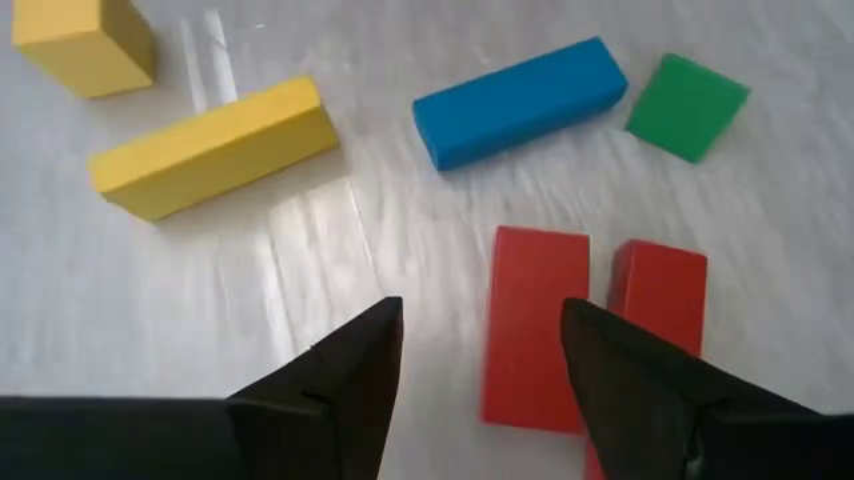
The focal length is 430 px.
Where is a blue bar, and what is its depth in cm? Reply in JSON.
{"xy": [518, 102], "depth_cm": 15.3}
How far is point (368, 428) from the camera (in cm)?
7.7
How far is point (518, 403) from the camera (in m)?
0.124
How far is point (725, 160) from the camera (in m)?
0.162
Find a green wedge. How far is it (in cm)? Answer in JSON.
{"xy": [685, 108], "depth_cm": 15.4}
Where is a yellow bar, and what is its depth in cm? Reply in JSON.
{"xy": [214, 144], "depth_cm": 13.6}
